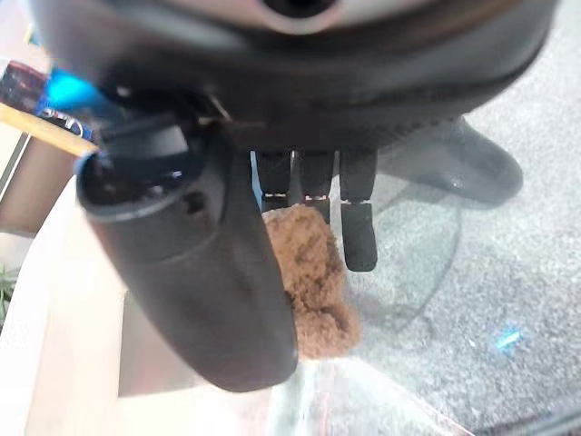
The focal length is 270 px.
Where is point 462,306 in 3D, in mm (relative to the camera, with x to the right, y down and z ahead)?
(250, 115, 395)

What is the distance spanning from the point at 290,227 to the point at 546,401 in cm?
41.4

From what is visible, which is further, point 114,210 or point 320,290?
point 320,290

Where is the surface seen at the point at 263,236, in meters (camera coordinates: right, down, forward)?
(-0.007, 0.002, 0.069)

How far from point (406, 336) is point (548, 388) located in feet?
0.55

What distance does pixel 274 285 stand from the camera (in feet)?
0.24

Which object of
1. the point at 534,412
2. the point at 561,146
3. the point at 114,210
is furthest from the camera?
the point at 561,146

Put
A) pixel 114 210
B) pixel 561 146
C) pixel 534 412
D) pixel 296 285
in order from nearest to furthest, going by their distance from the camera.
pixel 114 210 < pixel 296 285 < pixel 534 412 < pixel 561 146

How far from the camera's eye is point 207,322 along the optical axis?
66mm

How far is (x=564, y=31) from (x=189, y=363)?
2.214ft

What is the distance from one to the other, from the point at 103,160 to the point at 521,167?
52.5 centimetres

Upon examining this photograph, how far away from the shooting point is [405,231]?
48.9cm

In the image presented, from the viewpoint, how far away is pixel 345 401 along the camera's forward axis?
0.44 metres

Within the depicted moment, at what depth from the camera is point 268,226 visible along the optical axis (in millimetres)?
102

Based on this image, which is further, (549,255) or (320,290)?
(549,255)

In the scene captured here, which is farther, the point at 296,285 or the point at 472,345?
the point at 472,345

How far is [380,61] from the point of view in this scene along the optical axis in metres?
0.04

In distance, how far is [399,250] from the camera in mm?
482

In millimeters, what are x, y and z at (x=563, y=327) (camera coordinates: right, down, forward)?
(326, 120, 320)

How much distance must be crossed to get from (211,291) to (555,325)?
0.44 m

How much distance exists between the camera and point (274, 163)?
0.396 feet

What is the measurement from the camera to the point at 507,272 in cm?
37.7

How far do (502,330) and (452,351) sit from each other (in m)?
0.07
